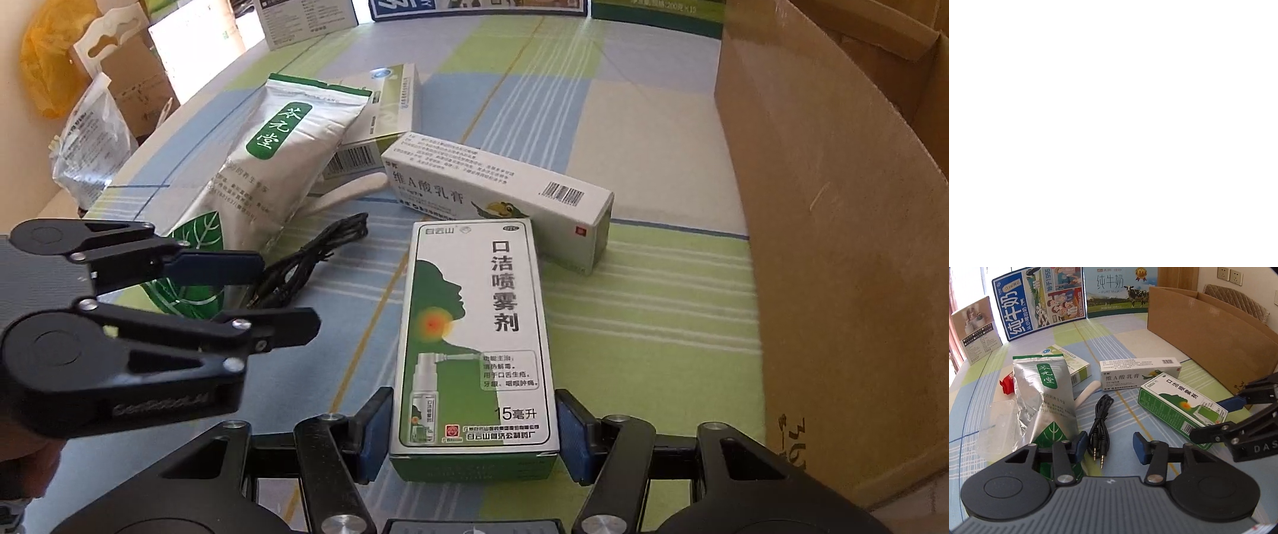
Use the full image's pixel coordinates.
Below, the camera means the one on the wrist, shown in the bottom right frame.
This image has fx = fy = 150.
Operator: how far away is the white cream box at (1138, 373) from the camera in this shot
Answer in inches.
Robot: 8.5 inches or so.
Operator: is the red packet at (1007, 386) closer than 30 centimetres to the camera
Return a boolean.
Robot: true
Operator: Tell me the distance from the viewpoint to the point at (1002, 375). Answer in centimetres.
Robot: 27.3 centimetres, roughly.
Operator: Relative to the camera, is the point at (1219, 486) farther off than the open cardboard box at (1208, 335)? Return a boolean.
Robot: false
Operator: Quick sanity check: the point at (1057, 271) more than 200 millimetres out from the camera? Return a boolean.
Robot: true
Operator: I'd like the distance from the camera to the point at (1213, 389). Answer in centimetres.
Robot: Estimated at 22.9 centimetres.
